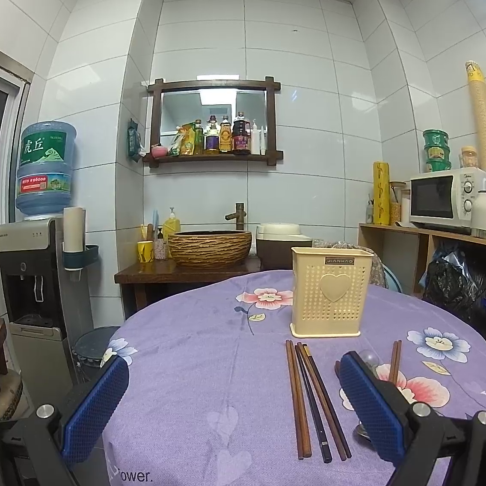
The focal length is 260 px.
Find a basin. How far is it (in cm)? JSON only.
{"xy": [201, 248], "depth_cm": 104.2}
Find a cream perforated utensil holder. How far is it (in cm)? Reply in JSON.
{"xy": [331, 279], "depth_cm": 42.4}
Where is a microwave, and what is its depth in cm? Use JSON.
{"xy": [443, 196], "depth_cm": 81.5}
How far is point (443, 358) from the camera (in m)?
0.331
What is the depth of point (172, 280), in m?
1.030
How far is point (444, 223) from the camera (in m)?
0.831
